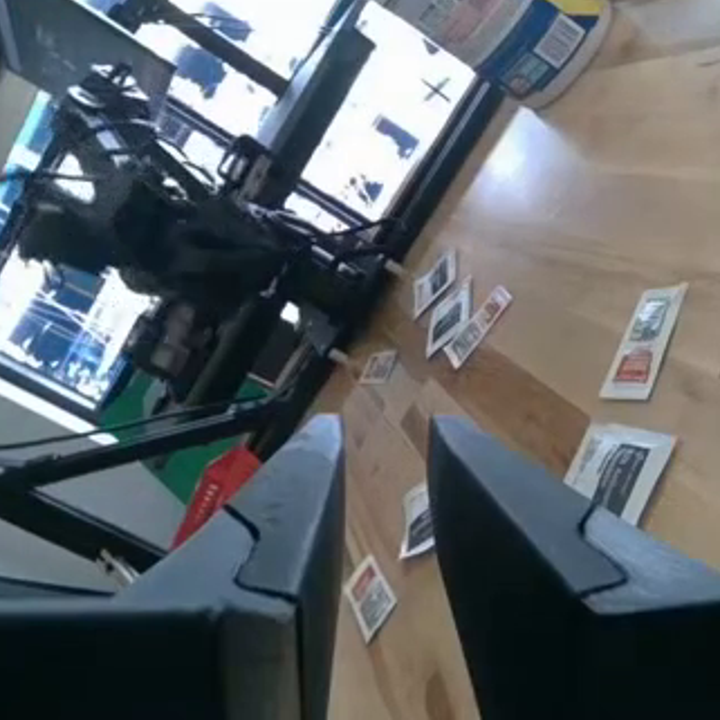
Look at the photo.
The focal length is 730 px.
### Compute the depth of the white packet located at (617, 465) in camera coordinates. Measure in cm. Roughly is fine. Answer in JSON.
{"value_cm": 32}

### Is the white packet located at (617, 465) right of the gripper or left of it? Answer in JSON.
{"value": "right"}

